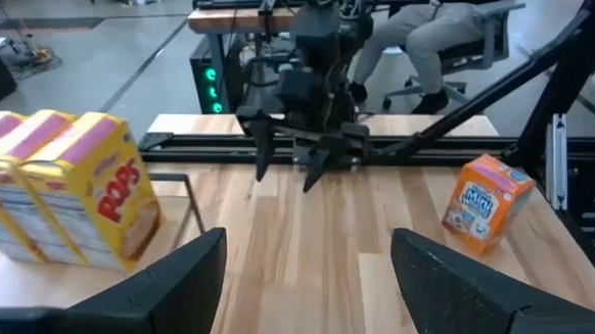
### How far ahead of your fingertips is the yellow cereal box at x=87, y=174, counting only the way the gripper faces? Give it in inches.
The yellow cereal box at x=87, y=174: 5.2 in.

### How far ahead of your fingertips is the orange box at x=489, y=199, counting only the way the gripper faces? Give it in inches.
The orange box at x=489, y=199: 11.9 in.

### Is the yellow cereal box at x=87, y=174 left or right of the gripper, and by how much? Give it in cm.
Close to 15.4 cm to the left.

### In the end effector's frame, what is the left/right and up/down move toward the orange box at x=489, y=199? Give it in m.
It's 0.257 m to the right and 0.107 m down in the gripper's frame.

